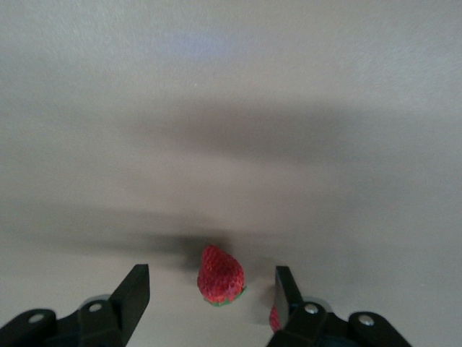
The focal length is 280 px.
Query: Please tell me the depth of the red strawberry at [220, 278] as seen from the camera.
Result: Maybe 17.5 cm.
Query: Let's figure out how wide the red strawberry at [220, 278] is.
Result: Maybe 3.2 cm.
